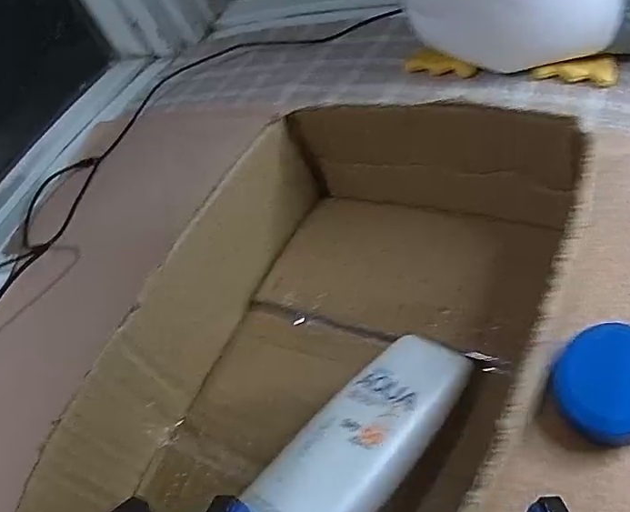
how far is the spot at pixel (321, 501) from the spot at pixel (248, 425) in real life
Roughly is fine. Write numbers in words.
Eight centimetres
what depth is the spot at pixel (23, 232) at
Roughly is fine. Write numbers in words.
Fifty centimetres
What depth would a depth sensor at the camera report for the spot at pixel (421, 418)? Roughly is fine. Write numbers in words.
Twenty centimetres
